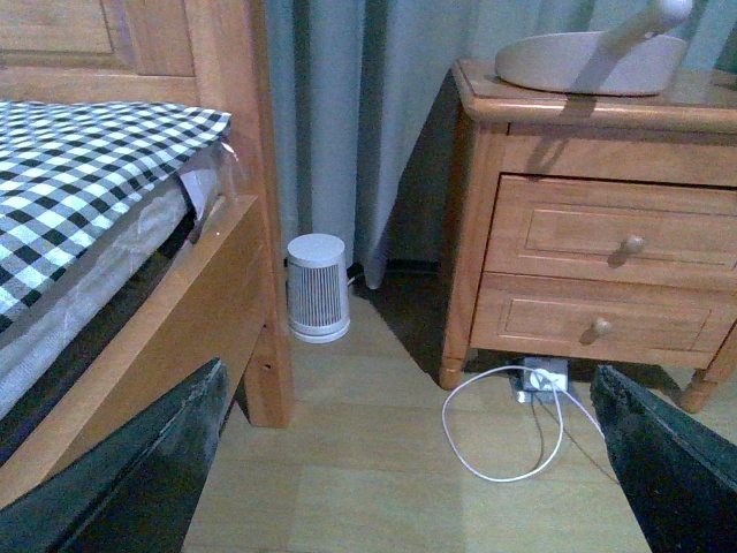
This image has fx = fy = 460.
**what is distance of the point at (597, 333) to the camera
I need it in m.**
Around 0.708m.

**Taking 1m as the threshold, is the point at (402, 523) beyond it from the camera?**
no

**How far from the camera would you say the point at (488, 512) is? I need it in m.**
Looks like 0.656m.

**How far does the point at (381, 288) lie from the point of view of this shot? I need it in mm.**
About 1124mm.

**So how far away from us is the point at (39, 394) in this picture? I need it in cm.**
The depth is 25.5cm.

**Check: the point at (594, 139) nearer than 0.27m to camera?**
no

